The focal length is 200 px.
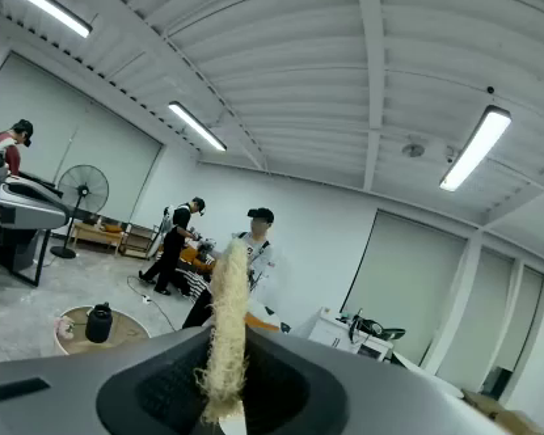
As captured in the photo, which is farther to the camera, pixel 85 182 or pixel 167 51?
pixel 85 182

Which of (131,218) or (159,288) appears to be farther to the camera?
(131,218)

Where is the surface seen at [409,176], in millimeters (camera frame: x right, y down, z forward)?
(1903, -574, 2540)

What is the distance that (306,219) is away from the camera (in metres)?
3.466

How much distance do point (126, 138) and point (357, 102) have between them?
4.086 m

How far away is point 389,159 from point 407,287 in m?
1.851

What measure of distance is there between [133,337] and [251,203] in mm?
3166

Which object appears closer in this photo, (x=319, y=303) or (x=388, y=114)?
(x=388, y=114)

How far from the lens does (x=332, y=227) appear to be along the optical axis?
3.282 metres

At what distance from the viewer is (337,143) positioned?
8.469 ft

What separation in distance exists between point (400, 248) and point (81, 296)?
14.292 ft

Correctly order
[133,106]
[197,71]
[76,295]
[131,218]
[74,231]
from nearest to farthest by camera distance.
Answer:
[76,295]
[197,71]
[74,231]
[133,106]
[131,218]

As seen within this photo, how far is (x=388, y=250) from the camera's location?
2944mm

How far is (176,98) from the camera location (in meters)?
2.653

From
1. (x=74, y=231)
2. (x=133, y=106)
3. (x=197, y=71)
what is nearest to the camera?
(x=197, y=71)

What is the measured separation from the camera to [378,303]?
9.053 ft

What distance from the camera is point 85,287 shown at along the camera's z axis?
65.66 inches

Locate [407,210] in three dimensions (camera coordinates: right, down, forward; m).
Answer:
(2.152, -0.134, 2.965)

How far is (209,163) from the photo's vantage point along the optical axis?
4.620 meters

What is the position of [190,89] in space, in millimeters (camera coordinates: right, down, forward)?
(-907, -1558, 2024)

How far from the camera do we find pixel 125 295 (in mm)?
2028

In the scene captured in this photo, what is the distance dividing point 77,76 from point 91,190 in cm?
209.8

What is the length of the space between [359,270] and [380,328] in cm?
94.3
